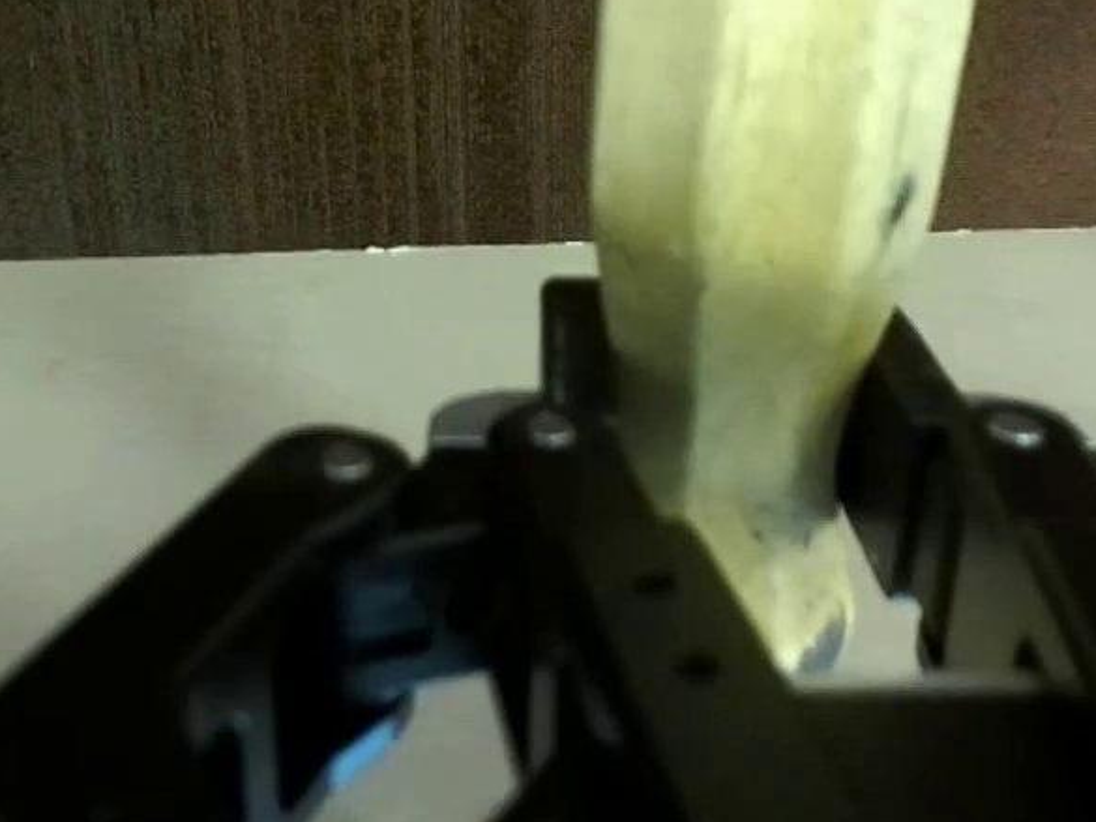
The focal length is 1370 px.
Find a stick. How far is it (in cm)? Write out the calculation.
Position in the image: (812, 12)
Opposite edges: (596, 69), (953, 112)
Apparent size = √((953 − 596)² + (112 − 69)²) = 360 px
Physical size ≈ 3.3 cm
Depth = focal length × physical size ÷ apparent size = 1370 × 3.3 ÷ 360 = 12.6 cm
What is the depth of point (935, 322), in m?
0.40
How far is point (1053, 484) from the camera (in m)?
0.12
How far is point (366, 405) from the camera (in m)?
0.34
